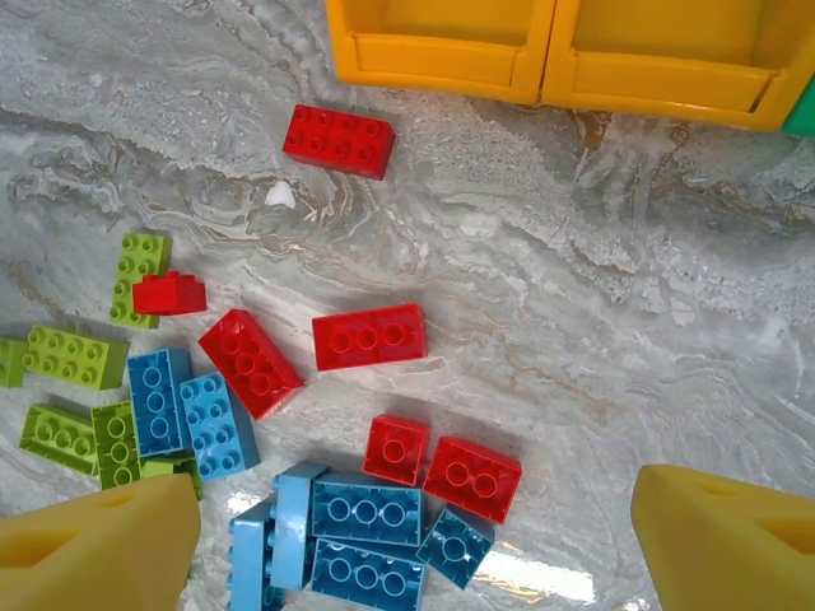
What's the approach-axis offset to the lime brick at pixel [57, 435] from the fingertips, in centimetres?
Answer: 19.9 centimetres
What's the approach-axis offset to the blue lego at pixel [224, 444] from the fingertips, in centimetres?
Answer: 17.0 centimetres
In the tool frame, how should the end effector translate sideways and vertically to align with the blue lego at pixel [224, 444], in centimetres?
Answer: left: 11.4 centimetres; down: 13.5 centimetres
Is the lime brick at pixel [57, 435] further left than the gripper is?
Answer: yes
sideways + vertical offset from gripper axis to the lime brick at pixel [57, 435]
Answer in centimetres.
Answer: left: 24.1 centimetres; down: 15.3 centimetres
